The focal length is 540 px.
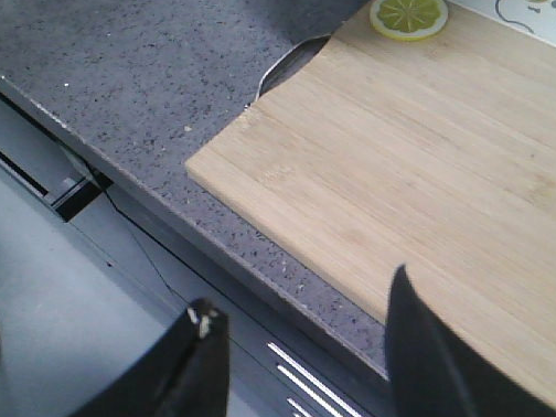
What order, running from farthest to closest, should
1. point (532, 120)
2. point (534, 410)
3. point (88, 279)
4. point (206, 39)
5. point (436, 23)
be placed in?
point (88, 279) → point (206, 39) → point (436, 23) → point (532, 120) → point (534, 410)

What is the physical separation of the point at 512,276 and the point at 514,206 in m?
0.045

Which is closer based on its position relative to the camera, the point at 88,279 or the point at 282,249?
the point at 282,249

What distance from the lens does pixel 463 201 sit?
32.1cm

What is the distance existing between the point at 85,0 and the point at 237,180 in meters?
0.257

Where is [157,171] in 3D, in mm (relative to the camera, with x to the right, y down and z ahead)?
(-83, -25, 374)

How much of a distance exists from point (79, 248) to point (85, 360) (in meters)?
0.269

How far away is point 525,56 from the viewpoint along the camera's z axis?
0.377 metres

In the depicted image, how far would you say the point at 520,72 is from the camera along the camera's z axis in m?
0.370

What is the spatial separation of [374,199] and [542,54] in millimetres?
171

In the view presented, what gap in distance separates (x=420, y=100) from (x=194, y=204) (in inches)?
6.59

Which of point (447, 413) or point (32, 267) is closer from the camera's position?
point (447, 413)

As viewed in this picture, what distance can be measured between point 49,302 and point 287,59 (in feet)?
3.409

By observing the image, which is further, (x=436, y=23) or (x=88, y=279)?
(x=88, y=279)

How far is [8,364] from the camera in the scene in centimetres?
119.4

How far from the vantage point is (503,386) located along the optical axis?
0.077 m

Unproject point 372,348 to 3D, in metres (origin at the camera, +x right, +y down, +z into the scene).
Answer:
(0.051, 0.076, 0.298)

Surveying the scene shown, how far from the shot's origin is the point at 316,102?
37.3cm

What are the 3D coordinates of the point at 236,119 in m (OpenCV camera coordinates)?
(-0.028, -0.061, 0.371)

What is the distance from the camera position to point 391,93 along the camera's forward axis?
371 mm

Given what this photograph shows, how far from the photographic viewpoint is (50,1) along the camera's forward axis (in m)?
0.484

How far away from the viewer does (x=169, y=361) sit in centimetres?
8.4

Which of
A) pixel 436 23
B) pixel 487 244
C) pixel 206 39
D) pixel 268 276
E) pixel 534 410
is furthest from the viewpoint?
pixel 206 39
